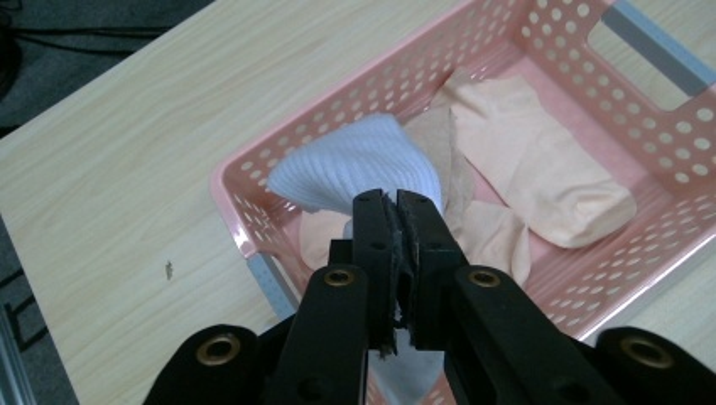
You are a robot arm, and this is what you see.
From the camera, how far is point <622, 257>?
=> Its depth is about 0.249 m.
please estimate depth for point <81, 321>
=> Approximately 0.307 m.
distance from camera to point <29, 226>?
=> 0.336 m or so.
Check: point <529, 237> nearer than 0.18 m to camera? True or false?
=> False.
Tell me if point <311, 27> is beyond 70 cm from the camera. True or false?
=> False.
